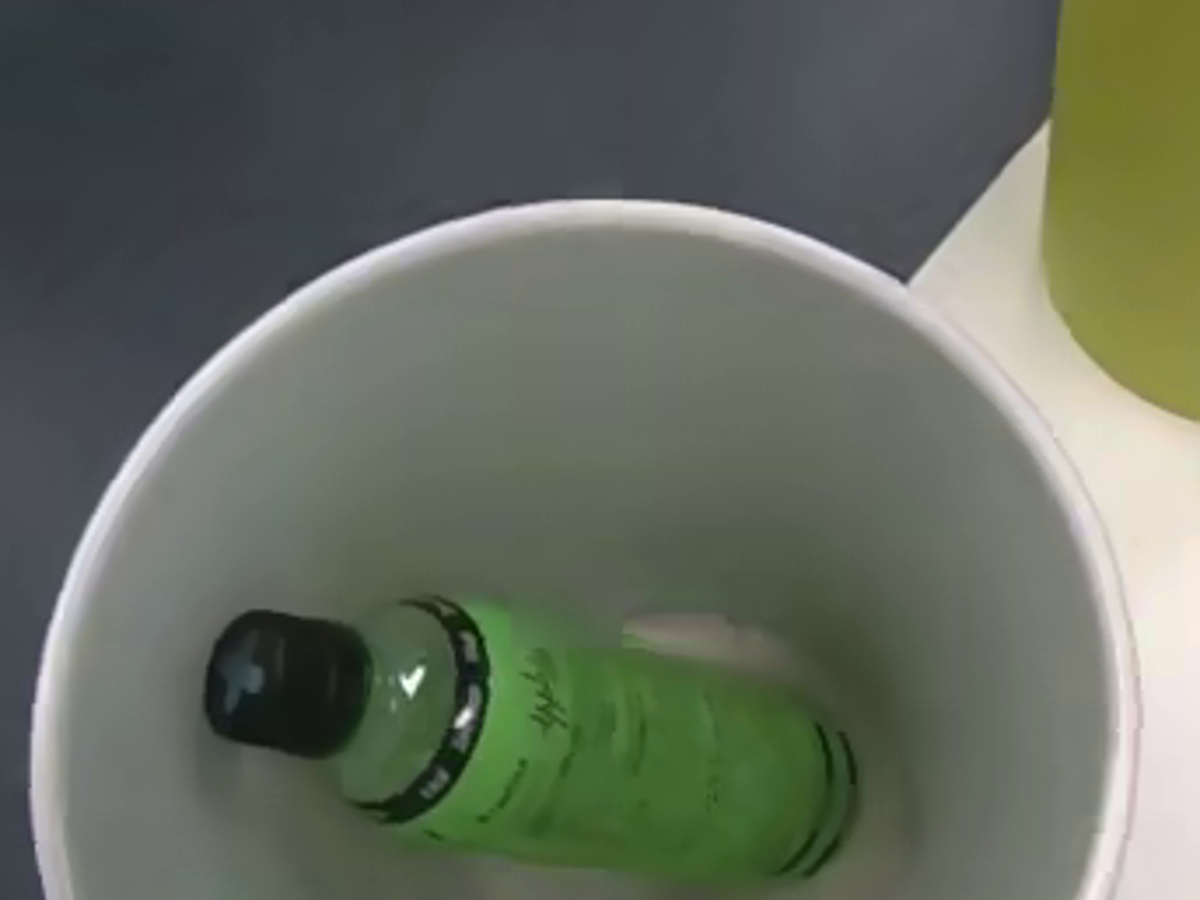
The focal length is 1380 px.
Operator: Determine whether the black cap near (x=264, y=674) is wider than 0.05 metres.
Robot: no
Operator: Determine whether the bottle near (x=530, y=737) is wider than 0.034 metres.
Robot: yes
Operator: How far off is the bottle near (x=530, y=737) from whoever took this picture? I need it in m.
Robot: The bottle near (x=530, y=737) sits about 0.324 metres away.
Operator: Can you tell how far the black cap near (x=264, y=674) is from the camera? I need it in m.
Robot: Somewhere near 0.285 metres.
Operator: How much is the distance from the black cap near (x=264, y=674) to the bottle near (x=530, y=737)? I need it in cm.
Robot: Approximately 6.4 centimetres.
